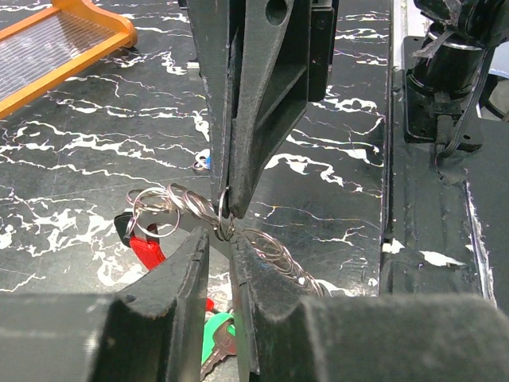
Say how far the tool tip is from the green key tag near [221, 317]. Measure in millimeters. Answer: 113
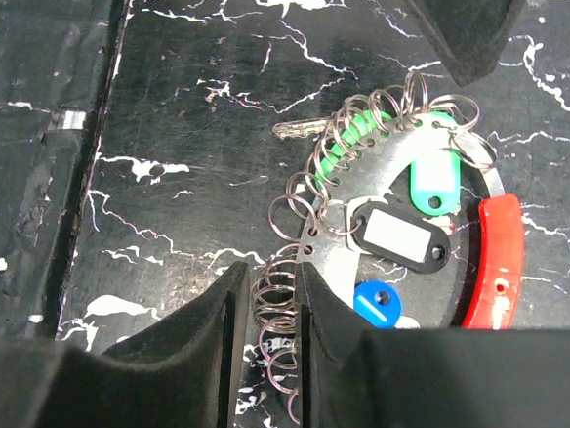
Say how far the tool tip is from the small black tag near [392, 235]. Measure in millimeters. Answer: 61
